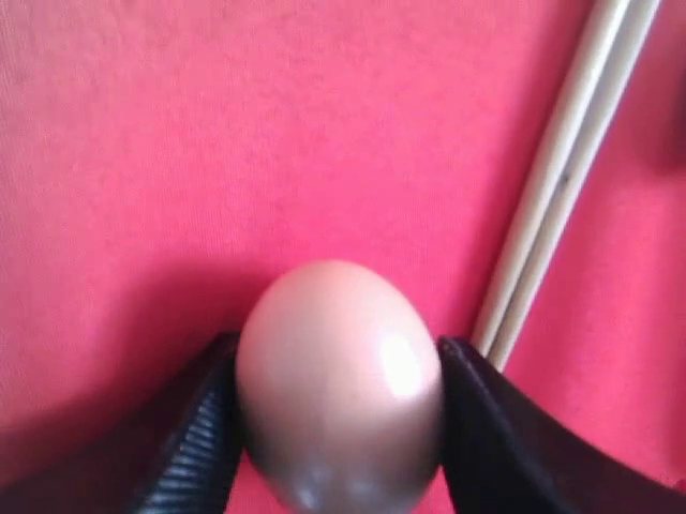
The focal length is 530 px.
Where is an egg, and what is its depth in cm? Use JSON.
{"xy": [339, 384], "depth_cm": 8.8}
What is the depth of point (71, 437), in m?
0.118
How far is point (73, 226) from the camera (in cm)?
10.7
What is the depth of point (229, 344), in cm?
11.0
